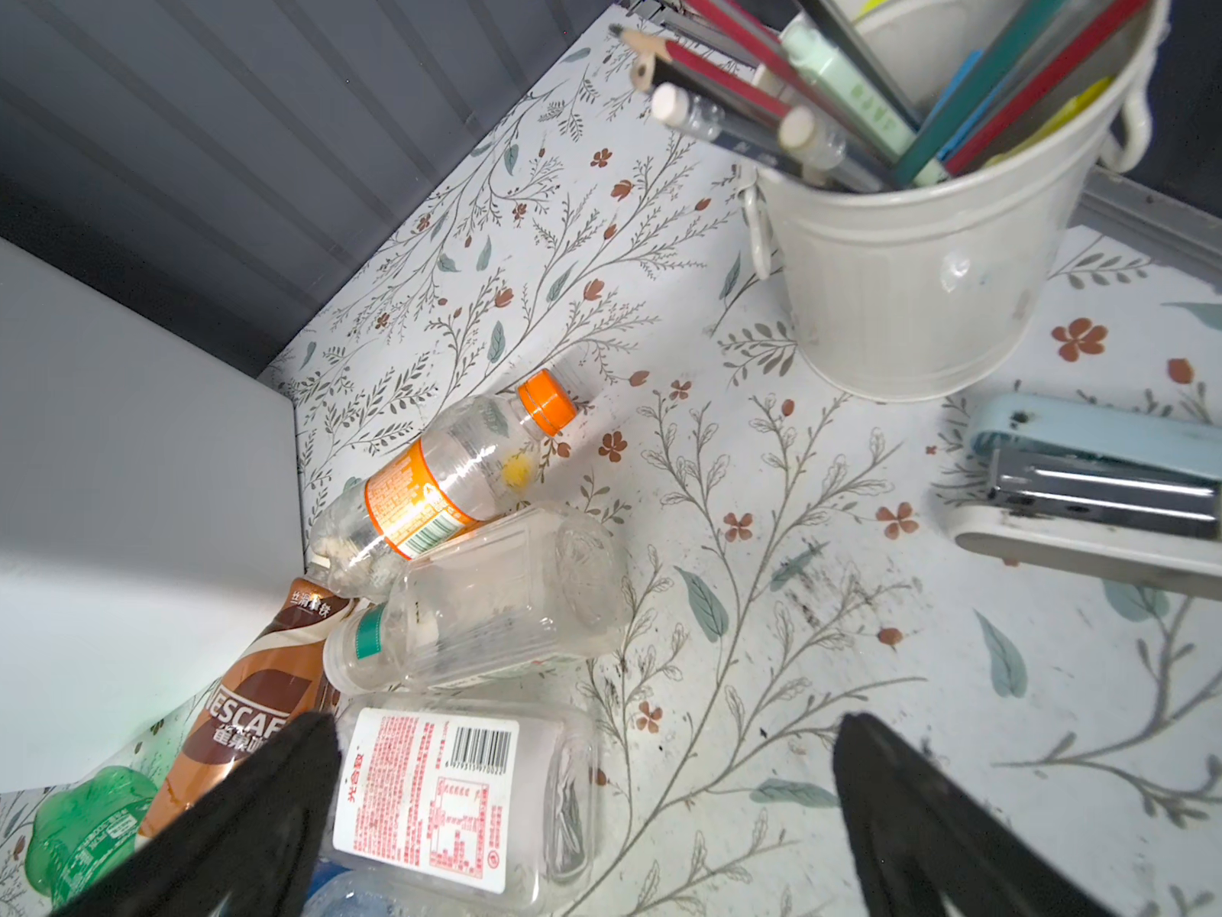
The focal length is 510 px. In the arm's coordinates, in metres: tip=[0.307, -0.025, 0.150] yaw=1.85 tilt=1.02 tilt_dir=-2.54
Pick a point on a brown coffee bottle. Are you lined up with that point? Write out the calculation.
Brown coffee bottle: pixel (253, 698)
Going straight down, the gripper lands at: (744, 731)
Gap right in the picture ≈ -0.242 m
Gap up in the picture ≈ 0.017 m
Picture right, in the arm's axes = (cos(yaw), sin(yaw)) = (cos(1.85), sin(1.85)) = (-0.276, 0.961)
Picture up, in the arm's axes = (-sin(yaw), cos(yaw)) = (-0.961, -0.276)
Move = gap right × picture right + gap up × picture up = -0.242 × (-0.276, 0.961) + 0.017 × (-0.961, -0.276) = (0.050, -0.237) m
Target = tip + move = (0.307, -0.025) + (0.050, -0.237) = (0.357, -0.262) m
Length of the move = √(0.050² + (-0.237)²) = 0.242 m
Lined up (within 0.02 m)? 0.242 ≥ 0.02, so no
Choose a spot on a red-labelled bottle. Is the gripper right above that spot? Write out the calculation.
Red-labelled bottle: pixel (436, 793)
Going straight down, the gripper lands at: (744, 731)
Gap right in the picture ≈ -0.115 m
Gap up in the picture ≈ -0.019 m
Picture right, in the arm's axes = (cos(yaw), sin(yaw)) = (cos(1.85), sin(1.85)) = (-0.276, 0.961)
Picture up, in the arm's axes = (-sin(yaw), cos(yaw)) = (-0.961, -0.276)
Move = gap right × picture right + gap up × picture up = -0.115 × (-0.276, 0.961) + (-0.019) × (-0.961, -0.276) = (0.050, -0.105) m
Target = tip + move = (0.307, -0.025) + (0.050, -0.105) = (0.357, -0.130) m
Length of the move = √(0.050² + (-0.105)²) = 0.116 m
Lined up (within 0.02 m)? 0.116 ≥ 0.02, so no
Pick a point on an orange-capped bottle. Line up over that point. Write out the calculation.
Orange-capped bottle: pixel (436, 484)
Going straight down, the gripper lands at: (744, 731)
Gap right in the picture ≈ -0.124 m
Gap up in the picture ≈ 0.104 m
Picture right, in the arm's axes = (cos(yaw), sin(yaw)) = (cos(1.85), sin(1.85)) = (-0.276, 0.961)
Picture up, in the arm's axes = (-sin(yaw), cos(yaw)) = (-0.961, -0.276)
Move = gap right × picture right + gap up × picture up = -0.124 × (-0.276, 0.961) + 0.104 × (-0.961, -0.276) = (-0.066, -0.148) m
Target = tip + move = (0.307, -0.025) + (-0.066, -0.148) = (0.241, -0.173) m
Length of the move = √((-0.066)² + (-0.148)²) = 0.162 m
Already lined up (within 0.02 m)? 0.162 ≥ 0.02, so no
